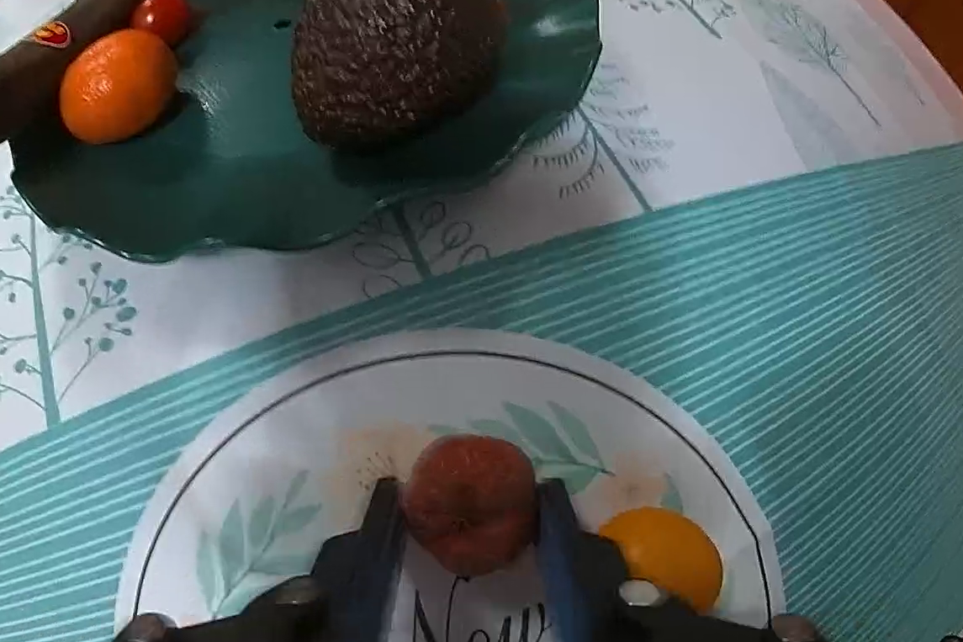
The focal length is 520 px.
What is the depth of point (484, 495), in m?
0.108
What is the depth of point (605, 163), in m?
0.168
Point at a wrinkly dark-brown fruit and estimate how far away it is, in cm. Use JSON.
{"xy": [396, 43], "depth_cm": 11.6}
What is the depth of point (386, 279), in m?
0.147
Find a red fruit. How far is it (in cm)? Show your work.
Position in the image: (471, 502)
Edge pixels: (402, 506), (537, 506)
Apparent span = 537 - 402 = 135 px
Real span ≈ 3.0 cm
Distance = focal length × real span / apparent span = 520 × 3.0 / 135 = 11.6 cm
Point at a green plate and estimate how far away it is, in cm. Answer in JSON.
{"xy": [228, 168], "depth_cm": 14.8}
